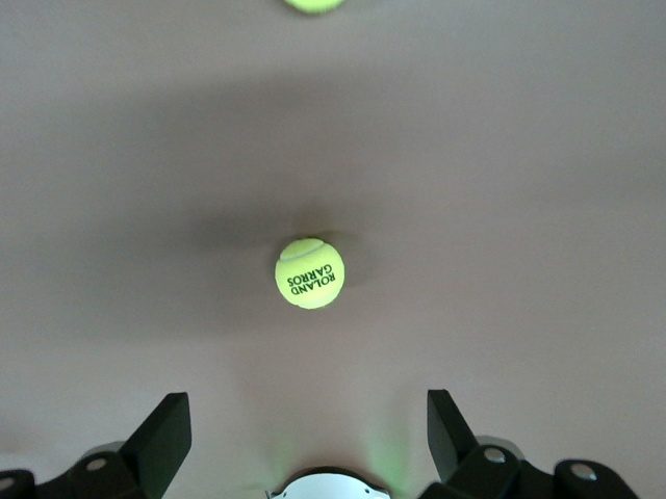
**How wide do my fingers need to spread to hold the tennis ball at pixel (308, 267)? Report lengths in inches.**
2.6

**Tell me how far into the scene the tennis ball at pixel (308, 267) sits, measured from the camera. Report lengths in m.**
0.363

